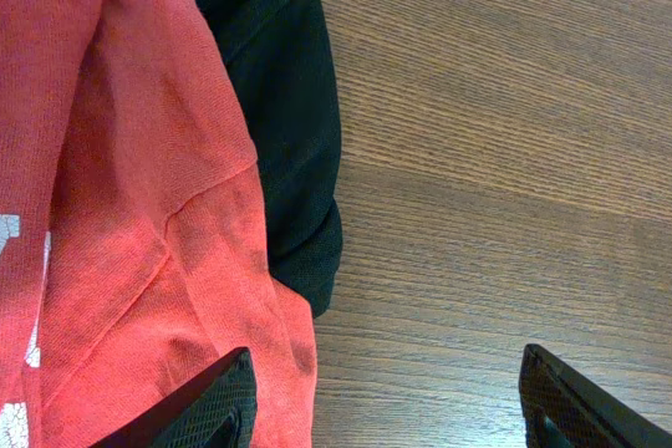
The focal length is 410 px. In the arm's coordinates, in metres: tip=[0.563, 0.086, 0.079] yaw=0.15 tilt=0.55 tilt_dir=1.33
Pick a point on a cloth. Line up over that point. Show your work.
Cloth: pixel (128, 192)
Going straight down, the gripper lands at: (343, 310)
Error right in the image ≈ -0.073 m
Error up in the image ≈ 0.044 m
Image right, in the arm's axes = (cos(yaw), sin(yaw)) = (cos(0.15), sin(0.15)) = (0.989, 0.149)
Image up, in the arm's axes = (-sin(yaw), cos(yaw)) = (-0.149, 0.989)
Move = error right × image right + error up × image up = -0.073 × (0.989, 0.149) + 0.044 × (-0.149, 0.989) = (-0.079, 0.033) m
New position = tip + move = (0.563, 0.086) + (-0.079, 0.033) = (0.484, 0.119) m
Distance to move = √((-0.079)² + 0.033²) = 0.086 m
Lined up before moving (within 0.02 m)? 0.086 ≥ 0.02, so no
